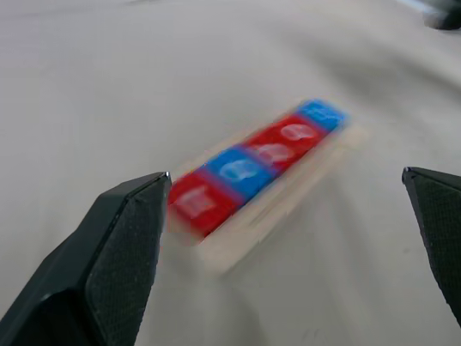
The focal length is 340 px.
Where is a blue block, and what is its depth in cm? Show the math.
Position in the image: (319, 112)
Edges: (304, 103), (341, 125)
Apparent span = √((341 − 304)² + (125 − 103)²) = 43 px
True span ≈ 3.3 cm
Depth = focal length × true span / apparent span = 340 × 3.3 / 43 = 26.1 cm
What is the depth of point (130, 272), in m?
0.071
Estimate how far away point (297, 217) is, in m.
0.190
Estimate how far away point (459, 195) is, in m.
0.074
